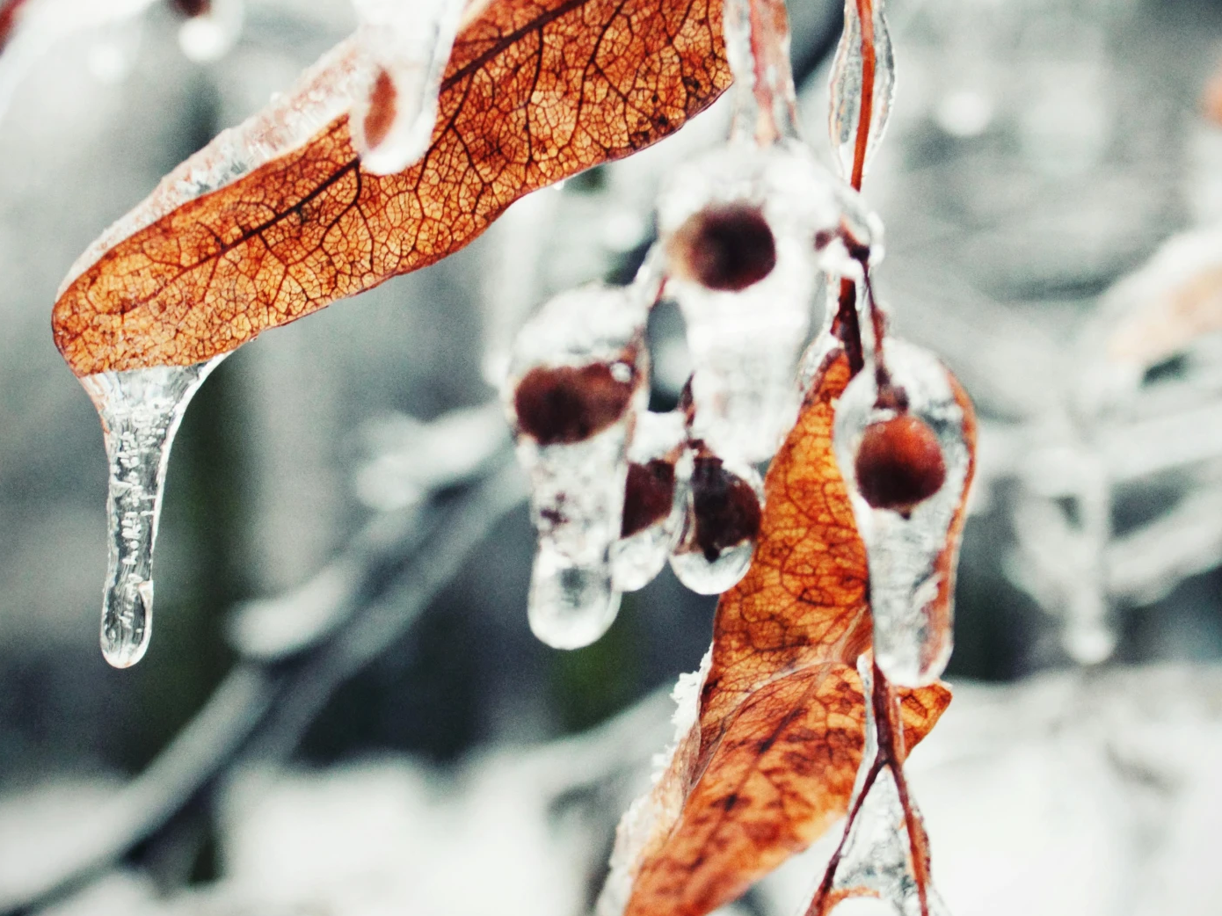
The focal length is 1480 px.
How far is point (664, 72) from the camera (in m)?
0.11
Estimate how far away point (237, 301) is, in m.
0.12
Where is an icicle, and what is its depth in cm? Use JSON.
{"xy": [749, 237], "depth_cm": 9.1}
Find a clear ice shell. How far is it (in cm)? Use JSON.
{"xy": [580, 467], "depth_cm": 9.7}
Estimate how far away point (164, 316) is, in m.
0.12
